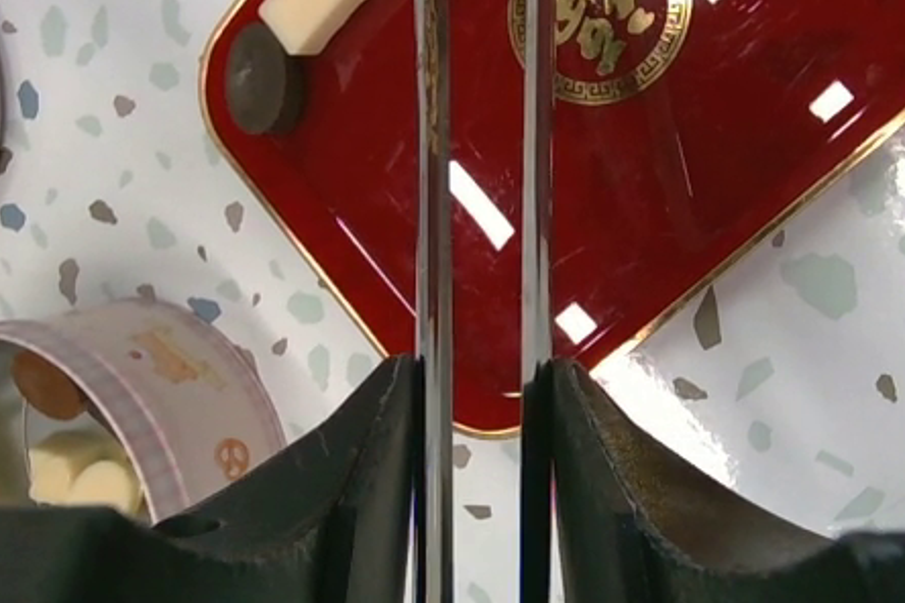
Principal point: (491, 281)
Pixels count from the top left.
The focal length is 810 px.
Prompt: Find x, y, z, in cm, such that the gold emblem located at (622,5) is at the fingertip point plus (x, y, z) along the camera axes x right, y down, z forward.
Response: (4.0, -9.8, 8.3)

